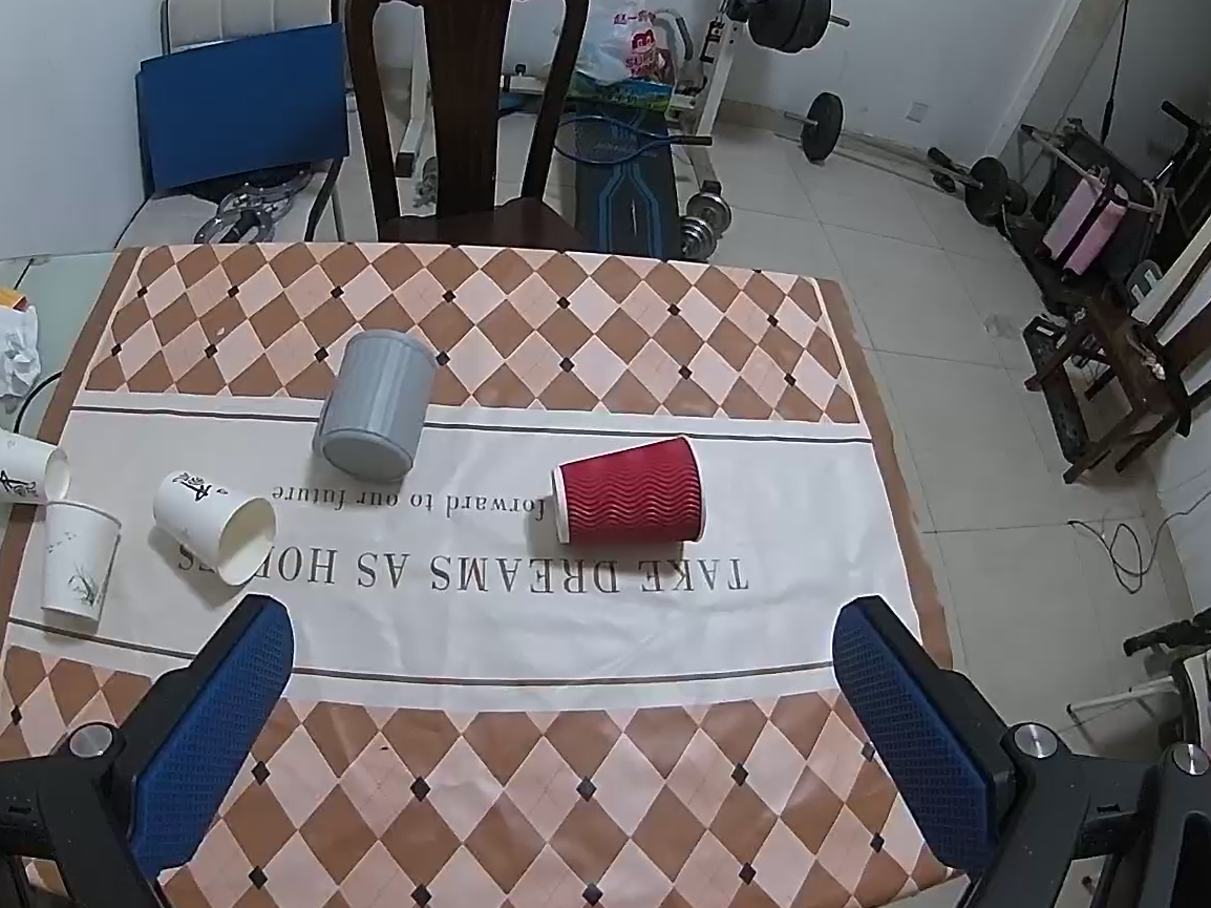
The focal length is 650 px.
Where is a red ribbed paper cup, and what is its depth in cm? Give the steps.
Pixel: (629, 497)
Endpoints: (555, 503), (701, 487)
Size in pixels = √((701 − 555)² + (503 − 487)²) = 147 px
Real size ≈ 11.0 cm
Distance = focal length × real size / size in pixels = 650 × 11.0 / 147 = 48.6 cm
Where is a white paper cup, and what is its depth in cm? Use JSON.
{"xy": [220, 525], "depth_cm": 41.8}
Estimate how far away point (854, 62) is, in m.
2.127
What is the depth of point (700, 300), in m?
0.706
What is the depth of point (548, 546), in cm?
52.2
